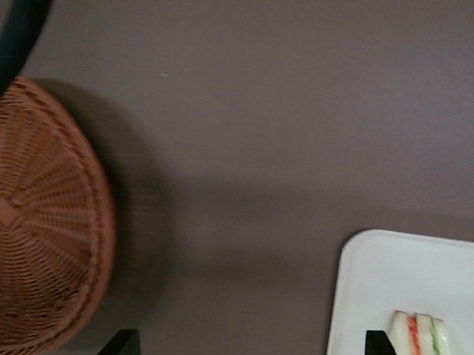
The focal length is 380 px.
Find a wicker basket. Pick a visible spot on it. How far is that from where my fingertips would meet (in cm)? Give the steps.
Where the fingertips would meet: at (256, 334), depth ≈ 16.3 cm
Wicker basket: at (40, 205), depth ≈ 38.7 cm
Ahead = object depth − fingertip depth = 38.7 − 16.3 = 22.4 cm
Right of the fingertips ≈ -23.7 cm
Down from the fingertips ≈ -6.0 cm
Distance = √(ahead² + right² + down²) = √(22.4² + (-23.7)² + (-6.0)²) = 33.2 cm
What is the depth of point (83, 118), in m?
0.38
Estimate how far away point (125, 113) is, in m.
0.37
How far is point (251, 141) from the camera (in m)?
0.36
